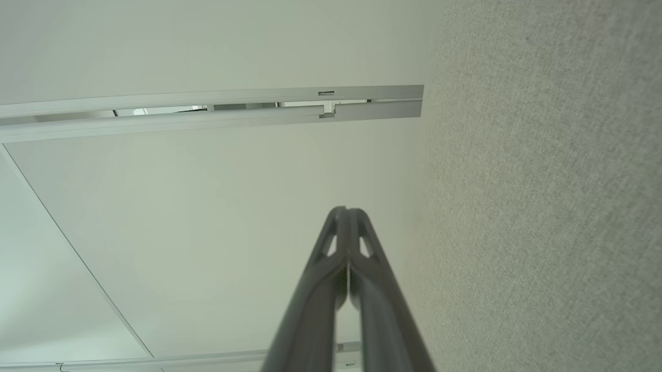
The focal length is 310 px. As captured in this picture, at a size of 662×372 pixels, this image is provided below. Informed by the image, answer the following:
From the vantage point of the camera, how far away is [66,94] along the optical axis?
69.1cm

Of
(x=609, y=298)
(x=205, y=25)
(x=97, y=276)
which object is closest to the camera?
(x=609, y=298)

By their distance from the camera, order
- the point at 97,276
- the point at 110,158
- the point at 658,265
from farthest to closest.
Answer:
the point at 97,276, the point at 110,158, the point at 658,265

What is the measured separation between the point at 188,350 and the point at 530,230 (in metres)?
1.416

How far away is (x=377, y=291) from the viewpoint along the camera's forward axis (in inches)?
2.81

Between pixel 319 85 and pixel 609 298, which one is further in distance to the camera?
pixel 319 85

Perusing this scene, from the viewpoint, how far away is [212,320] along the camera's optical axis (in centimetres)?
114.4

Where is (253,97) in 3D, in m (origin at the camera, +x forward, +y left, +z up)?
(0.707, 0.172, 0.198)

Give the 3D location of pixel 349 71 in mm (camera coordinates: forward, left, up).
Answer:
(681, -40, 248)

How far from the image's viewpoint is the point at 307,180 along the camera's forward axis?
83.0cm

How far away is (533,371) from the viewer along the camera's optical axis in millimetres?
191

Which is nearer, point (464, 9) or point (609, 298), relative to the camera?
point (609, 298)

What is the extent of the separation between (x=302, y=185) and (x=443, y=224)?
1.807 feet

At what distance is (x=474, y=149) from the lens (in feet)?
0.821

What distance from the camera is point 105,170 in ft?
2.588

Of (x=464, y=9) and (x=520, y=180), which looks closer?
(x=520, y=180)

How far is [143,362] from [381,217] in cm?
116.5

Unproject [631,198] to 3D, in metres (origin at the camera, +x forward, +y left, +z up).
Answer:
(0.125, -0.127, -0.005)

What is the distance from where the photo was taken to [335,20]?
2.048ft

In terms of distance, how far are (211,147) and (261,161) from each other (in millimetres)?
124

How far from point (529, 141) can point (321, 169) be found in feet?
2.109

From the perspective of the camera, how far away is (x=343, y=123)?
744 millimetres

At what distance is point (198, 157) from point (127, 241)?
0.384m
